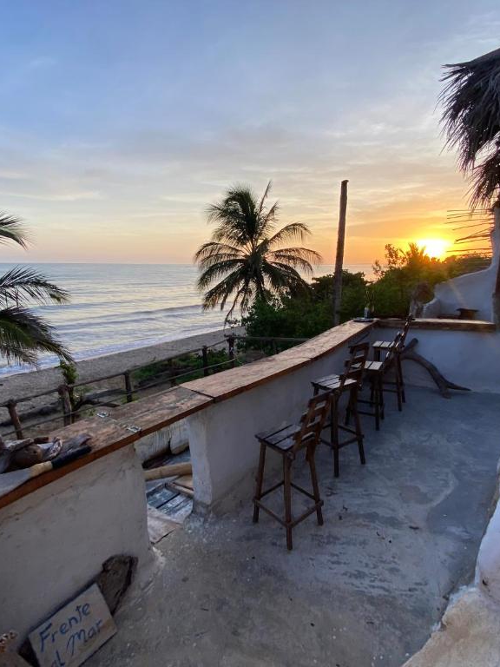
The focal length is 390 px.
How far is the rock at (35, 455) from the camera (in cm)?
196.9
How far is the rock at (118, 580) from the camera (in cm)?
236.9
